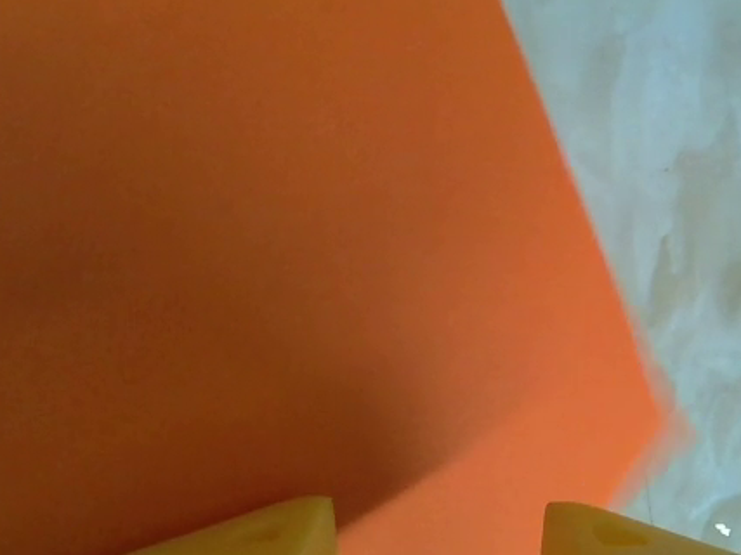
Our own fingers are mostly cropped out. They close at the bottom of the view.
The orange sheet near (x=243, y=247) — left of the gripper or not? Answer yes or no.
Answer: yes
